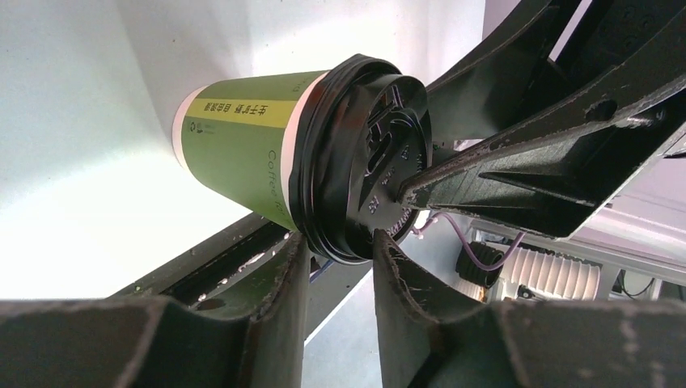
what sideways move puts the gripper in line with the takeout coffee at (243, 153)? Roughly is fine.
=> Approximately 0.04m to the left.
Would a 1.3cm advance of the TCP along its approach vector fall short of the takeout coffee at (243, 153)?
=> Yep
